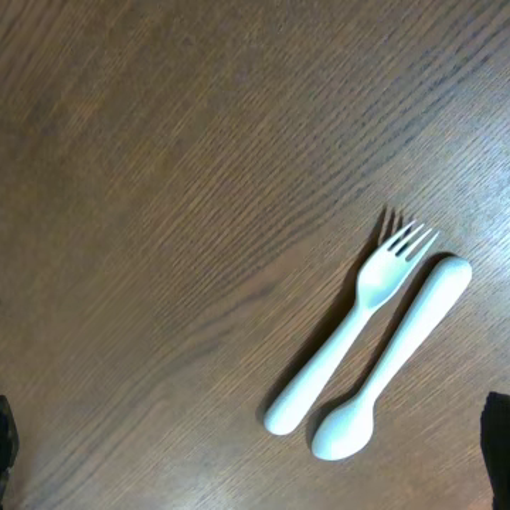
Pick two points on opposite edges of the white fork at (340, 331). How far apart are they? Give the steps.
Actual size ≈ 15.5 cm
Endpoints: (268, 428), (420, 225)
Apparent size = sqrt((420 - 268)^2 + (428 - 225)^2) = 254 px
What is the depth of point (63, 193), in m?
0.246
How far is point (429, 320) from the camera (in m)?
0.265
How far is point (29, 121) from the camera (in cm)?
23.3
